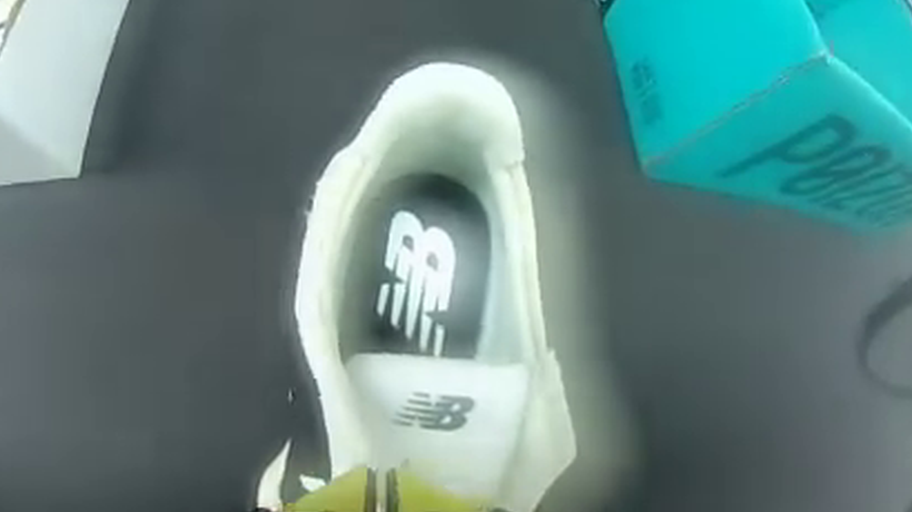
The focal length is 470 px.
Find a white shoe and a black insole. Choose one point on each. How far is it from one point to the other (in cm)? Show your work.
White shoe: pixel (443, 306), depth ≈ 18.7 cm
Black insole: pixel (419, 266), depth ≈ 18.8 cm
Difference across the image ≈ 1.9 cm
Depth difference = 18.8 - 18.7 = 0.1 cm
Straight-line distance = √(difference across the image² + depth difference²) = √(1.9² + 0.1²) = 1.9 cm
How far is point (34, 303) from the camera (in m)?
0.210
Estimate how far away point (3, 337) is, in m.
0.205
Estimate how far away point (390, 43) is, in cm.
25.3
